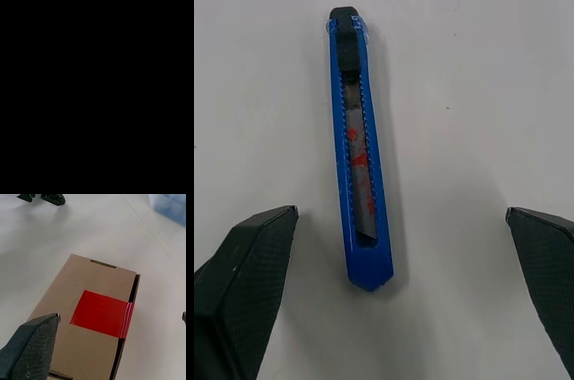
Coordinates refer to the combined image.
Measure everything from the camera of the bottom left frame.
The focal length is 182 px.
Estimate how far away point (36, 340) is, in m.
0.072
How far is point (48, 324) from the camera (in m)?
0.085
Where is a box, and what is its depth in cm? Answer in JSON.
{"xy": [93, 349], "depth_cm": 15.8}
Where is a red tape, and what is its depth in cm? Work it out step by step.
Location: (101, 313)
Opposite edges: (76, 306), (127, 321)
Size in the image = √((127 − 76)² + (321 − 306)²) = 53 px
Actual size ≈ 5.3 cm
Distance = focal length × actual size ÷ size in the image = 182 × 5.3 ÷ 53 = 18.2 cm
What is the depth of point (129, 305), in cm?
19.2
